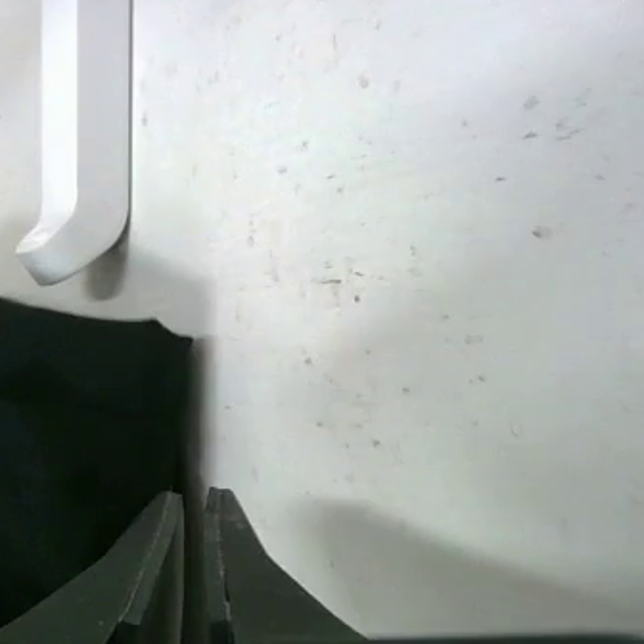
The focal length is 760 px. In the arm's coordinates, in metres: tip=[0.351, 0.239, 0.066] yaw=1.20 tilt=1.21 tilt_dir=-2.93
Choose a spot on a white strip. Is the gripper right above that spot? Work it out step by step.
White strip: at (85, 115)
Where the gripper would land: (352, 493)
Error right in the picture ~ -0.094 m
Error up in the picture ~ 0.115 m
Picture right, in the arm's axes = (cos(yaw), sin(yaw)) = (cos(1.20), sin(1.20)) = (0.362, 0.932)
Picture up, in the arm's axes = (-sin(yaw), cos(yaw)) = (-0.932, 0.362)
Move = error right * picture right + error up * picture up = -0.094 * (0.362, 0.932) + 0.115 * (-0.932, 0.362) = (-0.141, -0.046) m
Goal = tip + move = (0.351, 0.239) + (-0.141, -0.046) = (0.210, 0.193) m
Length of the move = sqrt((-0.141)**2 + (-0.046)**2) = 0.148 m
Lined up (within 0.02 m)? 0.148 >= 0.02, so no
